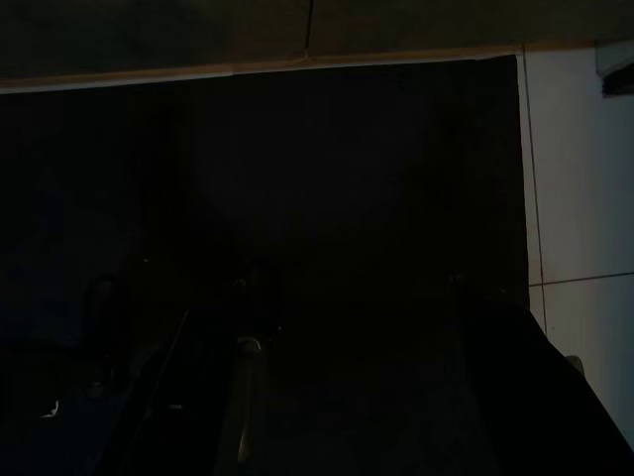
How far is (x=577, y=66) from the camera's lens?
66.4 centimetres

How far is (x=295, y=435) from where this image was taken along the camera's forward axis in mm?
645

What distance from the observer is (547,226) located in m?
0.663

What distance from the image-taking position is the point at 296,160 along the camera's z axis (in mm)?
643

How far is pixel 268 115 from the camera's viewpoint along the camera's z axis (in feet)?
2.099

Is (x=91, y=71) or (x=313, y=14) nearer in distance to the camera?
(x=313, y=14)

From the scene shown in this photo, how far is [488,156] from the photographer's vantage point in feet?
2.167

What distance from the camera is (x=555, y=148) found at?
2.169 ft

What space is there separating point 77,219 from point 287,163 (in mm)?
344

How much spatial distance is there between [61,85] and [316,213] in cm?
43.8

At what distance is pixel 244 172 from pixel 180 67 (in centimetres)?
17.5

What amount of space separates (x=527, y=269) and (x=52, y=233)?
0.773 metres

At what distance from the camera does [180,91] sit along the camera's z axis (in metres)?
0.628

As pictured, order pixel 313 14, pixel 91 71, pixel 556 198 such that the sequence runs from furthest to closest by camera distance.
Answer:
pixel 556 198 → pixel 91 71 → pixel 313 14

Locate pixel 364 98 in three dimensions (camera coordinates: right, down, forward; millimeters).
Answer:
(76, -215, 645)

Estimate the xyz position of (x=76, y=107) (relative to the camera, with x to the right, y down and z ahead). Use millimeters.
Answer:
(-380, -197, 632)

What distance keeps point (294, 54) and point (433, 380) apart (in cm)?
55.3

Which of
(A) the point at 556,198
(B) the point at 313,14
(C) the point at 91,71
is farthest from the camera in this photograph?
(A) the point at 556,198

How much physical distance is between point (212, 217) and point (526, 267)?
525 millimetres

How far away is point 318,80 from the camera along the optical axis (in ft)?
2.094

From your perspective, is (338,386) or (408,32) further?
(338,386)

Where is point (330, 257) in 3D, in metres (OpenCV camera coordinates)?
(0.022, 0.041, 0.648)

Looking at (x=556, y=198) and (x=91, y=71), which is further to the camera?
(x=556, y=198)
